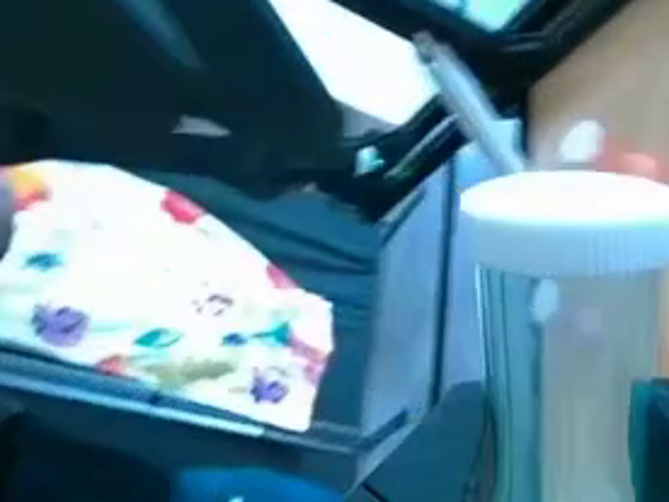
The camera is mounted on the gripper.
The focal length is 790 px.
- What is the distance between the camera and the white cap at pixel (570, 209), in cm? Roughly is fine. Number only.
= 8
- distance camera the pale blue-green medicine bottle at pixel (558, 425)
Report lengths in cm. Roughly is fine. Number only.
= 9
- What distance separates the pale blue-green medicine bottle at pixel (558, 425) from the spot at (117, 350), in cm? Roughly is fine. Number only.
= 208
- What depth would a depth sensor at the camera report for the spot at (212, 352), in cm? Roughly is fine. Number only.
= 219
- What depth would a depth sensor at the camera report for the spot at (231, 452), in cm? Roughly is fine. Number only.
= 210
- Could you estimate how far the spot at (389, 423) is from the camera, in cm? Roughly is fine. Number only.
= 231
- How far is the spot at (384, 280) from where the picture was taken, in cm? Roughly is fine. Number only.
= 269
